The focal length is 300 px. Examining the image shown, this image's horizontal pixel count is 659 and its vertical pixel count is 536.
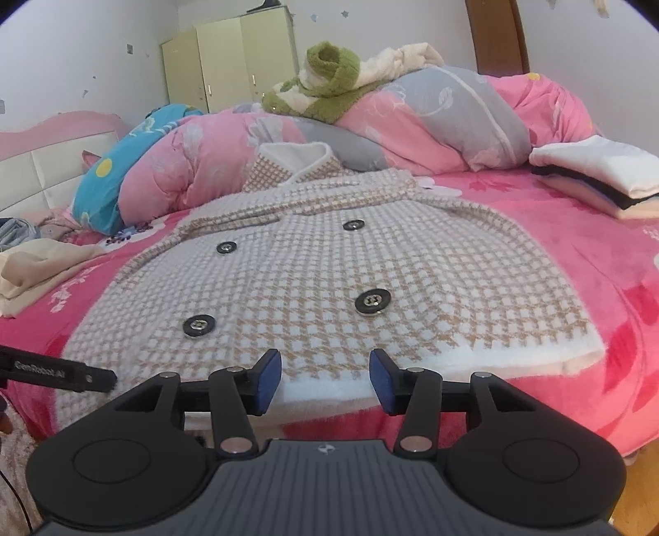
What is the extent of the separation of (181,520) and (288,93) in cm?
76.3

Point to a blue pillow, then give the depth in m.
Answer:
[124,165], 0.623 m

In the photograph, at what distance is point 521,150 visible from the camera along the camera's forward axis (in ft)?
1.93

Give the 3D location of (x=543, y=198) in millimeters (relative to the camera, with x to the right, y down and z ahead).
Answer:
(388, -151, 441)

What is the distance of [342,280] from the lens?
0.26m

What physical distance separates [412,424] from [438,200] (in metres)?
0.38

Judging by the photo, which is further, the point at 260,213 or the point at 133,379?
the point at 260,213

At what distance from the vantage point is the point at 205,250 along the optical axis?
39.7 centimetres

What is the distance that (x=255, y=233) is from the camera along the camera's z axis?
414 mm

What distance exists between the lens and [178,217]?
644 millimetres

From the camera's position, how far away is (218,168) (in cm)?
62.0

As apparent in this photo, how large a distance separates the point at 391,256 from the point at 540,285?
135 mm

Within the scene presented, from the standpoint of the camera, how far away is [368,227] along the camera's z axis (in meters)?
0.37

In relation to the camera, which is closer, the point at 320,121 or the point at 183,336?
the point at 183,336

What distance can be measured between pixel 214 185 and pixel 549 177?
0.72 metres

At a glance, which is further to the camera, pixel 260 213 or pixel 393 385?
pixel 260 213

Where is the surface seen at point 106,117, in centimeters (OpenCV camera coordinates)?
(-122.4, -91.6, 120.8)

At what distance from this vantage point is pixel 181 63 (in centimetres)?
170.5
